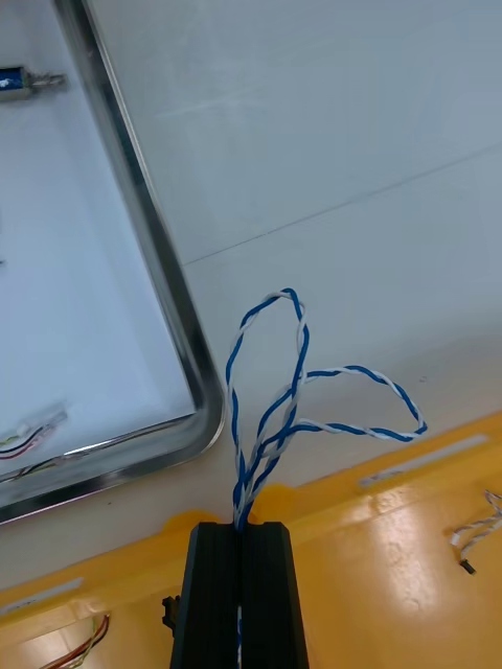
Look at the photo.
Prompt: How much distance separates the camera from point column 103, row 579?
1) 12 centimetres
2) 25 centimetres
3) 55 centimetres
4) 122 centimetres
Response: 2) 25 centimetres

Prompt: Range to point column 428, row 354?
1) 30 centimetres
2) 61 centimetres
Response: 1) 30 centimetres

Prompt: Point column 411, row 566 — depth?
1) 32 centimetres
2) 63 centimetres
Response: 1) 32 centimetres

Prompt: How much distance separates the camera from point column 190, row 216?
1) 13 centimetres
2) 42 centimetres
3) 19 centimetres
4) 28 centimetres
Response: 4) 28 centimetres

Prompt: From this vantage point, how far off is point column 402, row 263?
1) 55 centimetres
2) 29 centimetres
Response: 2) 29 centimetres

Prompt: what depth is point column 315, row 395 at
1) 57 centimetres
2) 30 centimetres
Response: 2) 30 centimetres

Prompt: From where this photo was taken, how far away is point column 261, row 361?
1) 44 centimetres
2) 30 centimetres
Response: 2) 30 centimetres

